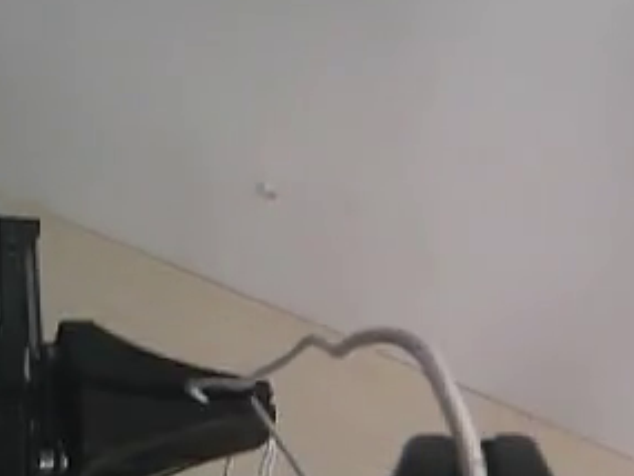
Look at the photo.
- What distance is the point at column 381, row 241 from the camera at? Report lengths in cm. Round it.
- 83 cm.
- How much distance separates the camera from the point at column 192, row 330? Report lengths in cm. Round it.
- 93 cm.
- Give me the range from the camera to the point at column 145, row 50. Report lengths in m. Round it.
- 0.84 m.
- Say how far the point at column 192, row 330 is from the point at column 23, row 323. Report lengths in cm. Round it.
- 62 cm.
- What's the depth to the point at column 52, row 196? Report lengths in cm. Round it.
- 101 cm.
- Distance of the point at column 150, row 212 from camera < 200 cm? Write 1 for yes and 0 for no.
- 1
